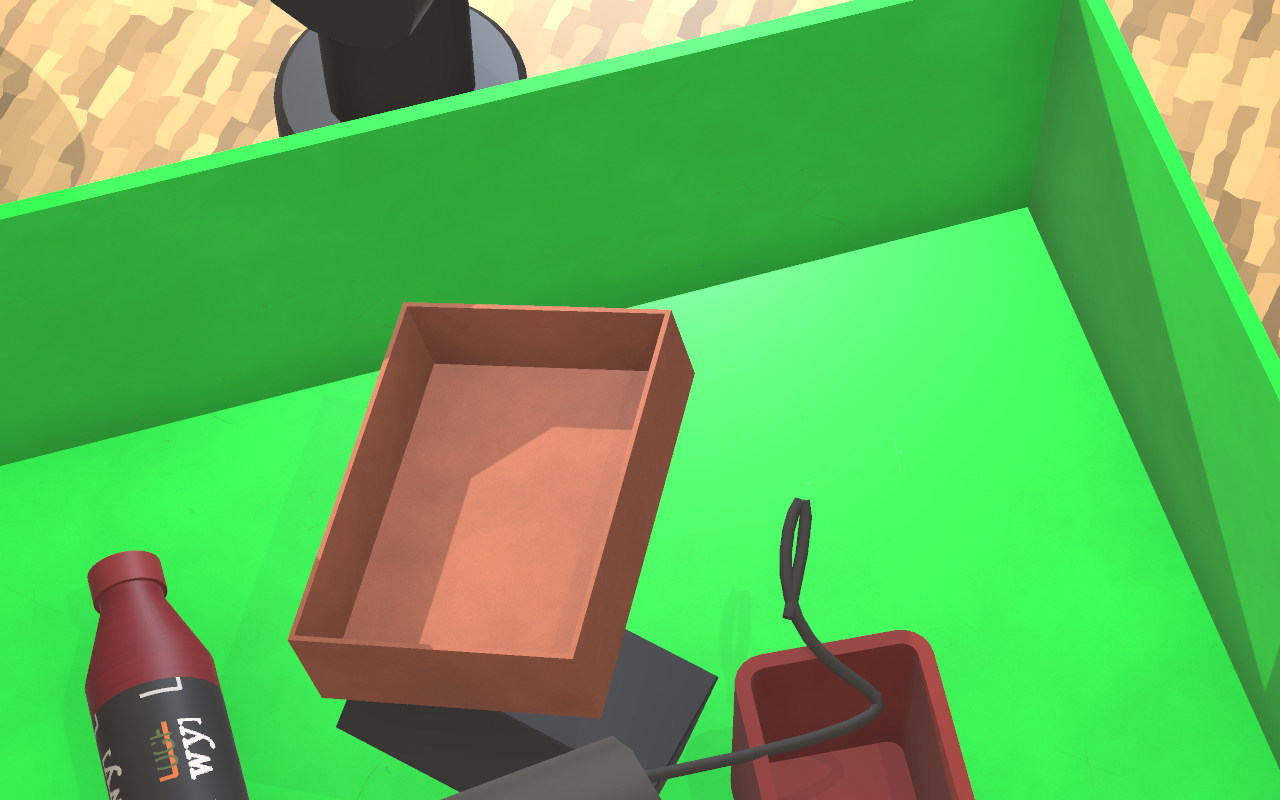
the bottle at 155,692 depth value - 1.2 metres
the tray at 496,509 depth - 1.2 metres
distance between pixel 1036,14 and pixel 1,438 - 0.5 metres
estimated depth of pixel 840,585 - 1.3 metres
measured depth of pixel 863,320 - 1.4 metres
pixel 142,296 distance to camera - 1.3 metres
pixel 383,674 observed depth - 1.1 metres
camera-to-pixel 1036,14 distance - 1.3 metres
